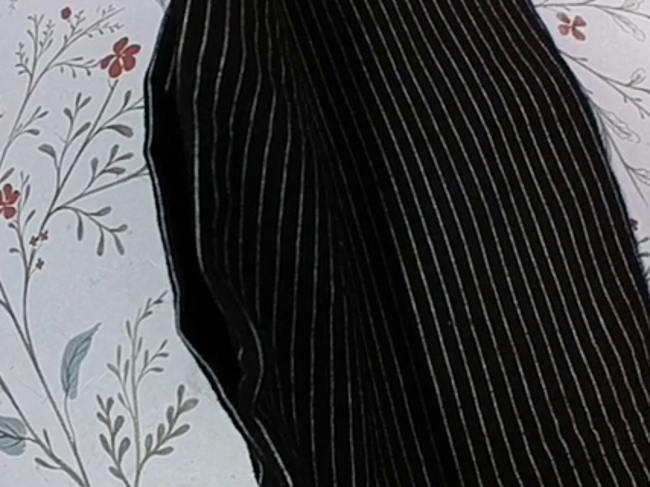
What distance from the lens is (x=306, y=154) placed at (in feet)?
0.440

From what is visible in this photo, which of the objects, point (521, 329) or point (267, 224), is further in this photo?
point (521, 329)

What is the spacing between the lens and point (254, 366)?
0.113 m

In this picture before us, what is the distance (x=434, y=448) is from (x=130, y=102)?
0.166 meters

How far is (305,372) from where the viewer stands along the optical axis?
120mm

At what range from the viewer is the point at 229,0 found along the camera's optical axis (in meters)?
0.117

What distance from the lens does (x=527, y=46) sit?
175 mm

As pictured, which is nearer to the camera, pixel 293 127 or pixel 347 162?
pixel 293 127

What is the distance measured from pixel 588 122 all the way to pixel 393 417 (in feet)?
0.397

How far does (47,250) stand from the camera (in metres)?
0.176

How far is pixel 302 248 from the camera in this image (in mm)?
127

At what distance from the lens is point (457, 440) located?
0.468ft

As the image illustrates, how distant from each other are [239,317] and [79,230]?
0.320 feet

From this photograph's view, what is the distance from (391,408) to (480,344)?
0.032 meters

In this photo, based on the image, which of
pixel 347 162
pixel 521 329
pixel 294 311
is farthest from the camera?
pixel 347 162

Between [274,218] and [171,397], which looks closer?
[274,218]

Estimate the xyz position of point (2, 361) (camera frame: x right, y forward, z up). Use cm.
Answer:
(-12.2, 16.6, -4.4)

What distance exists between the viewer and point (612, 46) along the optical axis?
0.175 meters

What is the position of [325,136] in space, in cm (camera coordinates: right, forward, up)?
(0.0, 17.6, 3.7)

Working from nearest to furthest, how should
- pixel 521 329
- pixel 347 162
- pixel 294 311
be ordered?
pixel 294 311 → pixel 521 329 → pixel 347 162

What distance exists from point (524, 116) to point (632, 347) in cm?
8.4

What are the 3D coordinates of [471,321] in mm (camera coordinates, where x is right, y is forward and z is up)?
(44, 151, -23)

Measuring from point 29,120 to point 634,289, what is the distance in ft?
0.793
